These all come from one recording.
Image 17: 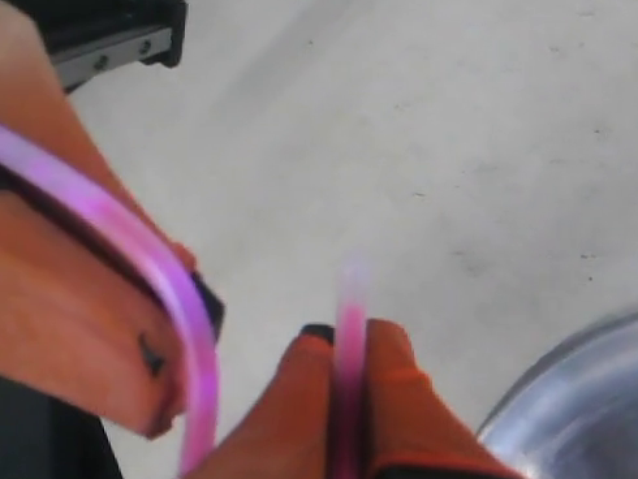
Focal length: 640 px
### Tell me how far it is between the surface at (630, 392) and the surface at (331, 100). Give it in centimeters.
roughly 22.4 cm

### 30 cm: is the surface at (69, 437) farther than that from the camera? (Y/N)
Y

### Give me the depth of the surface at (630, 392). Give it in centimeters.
roughly 26.3 cm

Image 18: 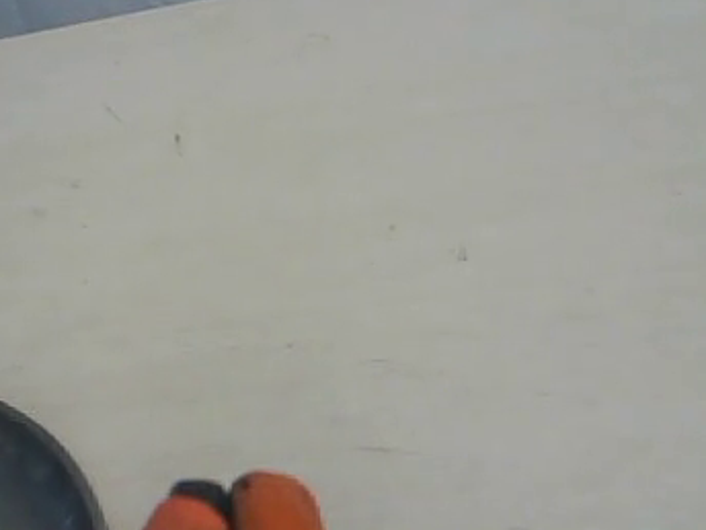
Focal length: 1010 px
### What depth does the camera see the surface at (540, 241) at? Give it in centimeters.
roughly 40.5 cm

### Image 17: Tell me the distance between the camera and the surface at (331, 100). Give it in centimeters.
roughly 38.3 cm

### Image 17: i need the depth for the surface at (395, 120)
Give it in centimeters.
roughly 35.7 cm

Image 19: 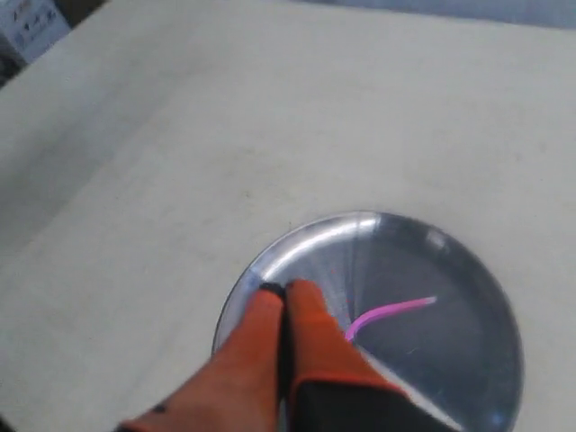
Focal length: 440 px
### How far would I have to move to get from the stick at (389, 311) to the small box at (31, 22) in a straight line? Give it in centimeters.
roughly 159.0 cm

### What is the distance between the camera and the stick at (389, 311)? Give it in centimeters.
roughly 40.6 cm

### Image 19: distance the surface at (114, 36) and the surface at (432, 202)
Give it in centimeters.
roughly 70.5 cm

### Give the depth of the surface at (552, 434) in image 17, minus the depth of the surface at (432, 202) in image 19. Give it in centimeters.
-19.5 cm

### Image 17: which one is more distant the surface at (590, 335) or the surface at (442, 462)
the surface at (590, 335)

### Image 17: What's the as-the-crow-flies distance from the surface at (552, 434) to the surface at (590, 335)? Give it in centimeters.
roughly 4.5 cm

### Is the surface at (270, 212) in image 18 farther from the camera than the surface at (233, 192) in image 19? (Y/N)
N

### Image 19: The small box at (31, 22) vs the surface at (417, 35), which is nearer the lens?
the surface at (417, 35)

